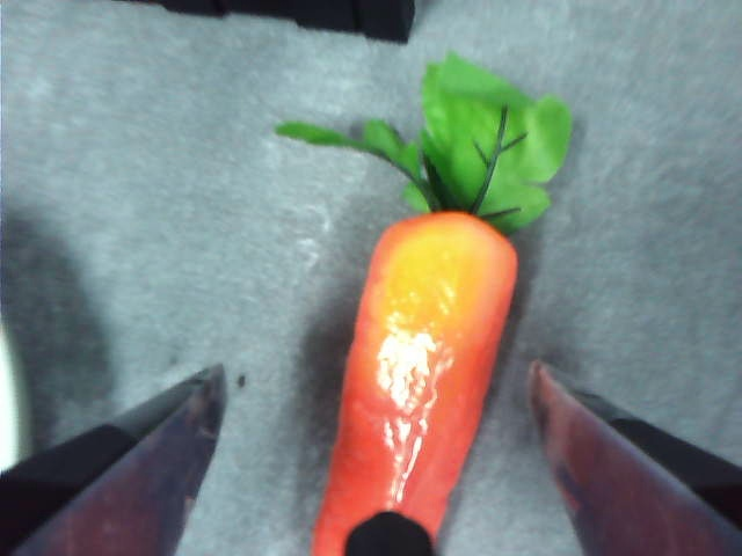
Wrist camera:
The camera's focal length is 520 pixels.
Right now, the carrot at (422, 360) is 0.6in from the gripper tips.
